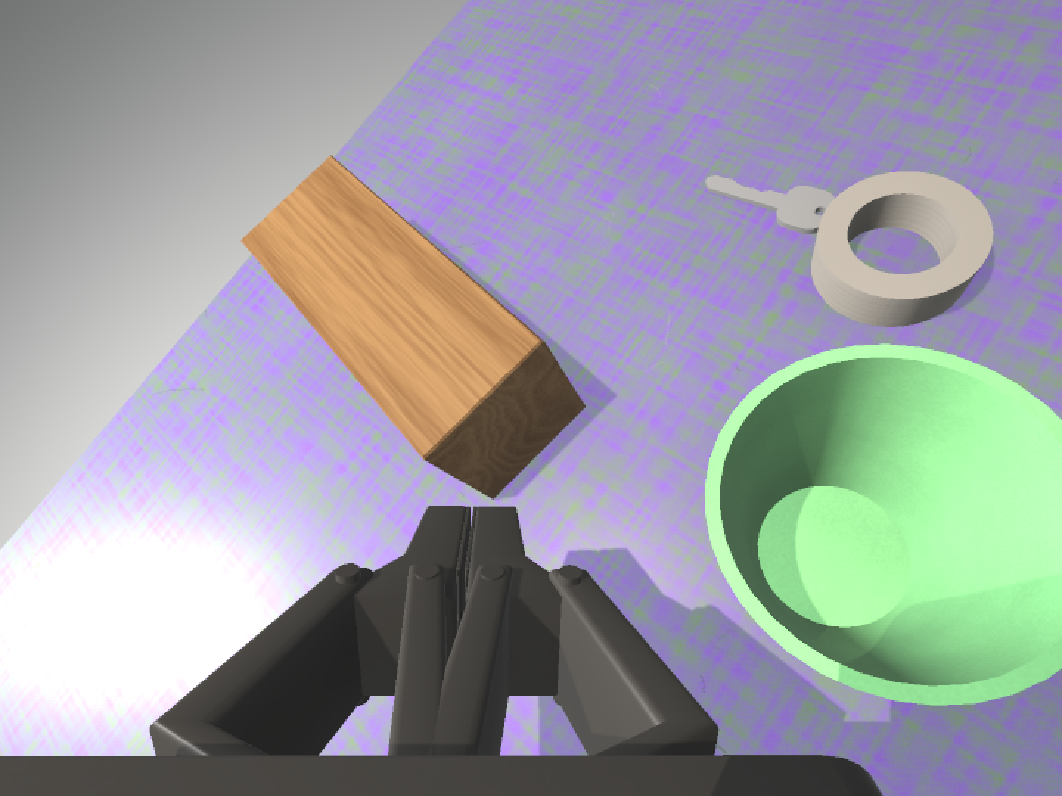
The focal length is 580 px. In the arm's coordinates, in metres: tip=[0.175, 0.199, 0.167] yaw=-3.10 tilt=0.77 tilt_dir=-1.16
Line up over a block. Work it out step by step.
Block: pixel (416, 330)
Where the gripper would land, going straight down: (549, 574)
Error right in the image ≈ -0.027 m
Error up in the image ≈ 0.072 m
Image right, in the arm's axes = (cos(yaw), sin(yaw)) = (cos(-3.10), sin(-3.10)) = (-0.999, -0.042)
Image up, in the arm's axes = (-sin(yaw), cos(yaw)) = (0.042, -0.999)
Move = error right * image right + error up * image up = -0.027 * (-0.999, -0.042) + 0.072 * (0.042, -0.999) = (0.030, -0.071) m
Goal = tip + move = (0.175, 0.199) + (0.030, -0.071) = (0.205, 0.128) m
Length of the move = sqrt(0.030^2 + (-0.071)^2) = 0.077 m
Lined up before moving (within 0.02 m)? 0.077 >= 0.02, so no
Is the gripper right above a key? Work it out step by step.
Key: pixel (786, 207)
Where the gripper would land, going straight down: (549, 574)
Error right in the image ≈ 0.099 m
Error up in the image ≈ 0.135 m
Image right, in the arm's axes = (cos(yaw), sin(yaw)) = (cos(-3.10), sin(-3.10)) = (-0.999, -0.042)
Image up, in the arm's axes = (-sin(yaw), cos(yaw)) = (0.042, -0.999)
Move = error right * image right + error up * image up = 0.099 * (-0.999, -0.042) + 0.135 * (0.042, -0.999) = (-0.093, -0.139) m
Goal = tip + move = (0.175, 0.199) + (-0.093, -0.139) = (0.082, 0.060) m
Length of the move = sqrt((-0.093)^2 + (-0.139)^2) = 0.167 m
Lined up (within 0.02 m)? 0.167 >= 0.02, so no
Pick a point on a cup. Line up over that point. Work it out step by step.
Cup: pixel (896, 522)
Where the gripper would land, going straight down: (549, 574)
Error right in the image ≈ 0.112 m
Error up in the image ≈ 0.012 m
Image right, in the arm's axes = (cos(yaw), sin(yaw)) = (cos(-3.10), sin(-3.10)) = (-0.999, -0.042)
Image up, in the arm's axes = (-sin(yaw), cos(yaw)) = (0.042, -0.999)
Move = error right * image right + error up * image up = 0.112 * (-0.999, -0.042) + 0.012 * (0.042, -0.999) = (-0.111, -0.017) m
Goal = tip + move = (0.175, 0.199) + (-0.111, -0.017) = (0.064, 0.182) m
Length of the move = sqrt((-0.111)^2 + (-0.017)^2) = 0.112 m
Lined up before moving (within 0.02 m)? 0.112 >= 0.02, so no
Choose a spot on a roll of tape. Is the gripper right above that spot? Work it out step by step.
Roll of tape: pixel (918, 214)
Where the gripper would land, going straight down: (549, 574)
Error right in the image ≈ 0.138 m
Error up in the image ≈ 0.117 m
Image right, in the arm's axes = (cos(yaw), sin(yaw)) = (cos(-3.10), sin(-3.10)) = (-0.999, -0.042)
Image up, in the arm's axes = (-sin(yaw), cos(yaw)) = (0.042, -0.999)
Move = error right * image right + error up * image up = 0.138 * (-0.999, -0.042) + 0.117 * (0.042, -0.999) = (-0.133, -0.123) m
Goal = tip + move = (0.175, 0.199) + (-0.133, -0.123) = (0.042, 0.076) m
Length of the move = sqrt((-0.133)^2 + (-0.123)^2) = 0.181 m
Lined up (within 0.02 m)? 0.181 >= 0.02, so no
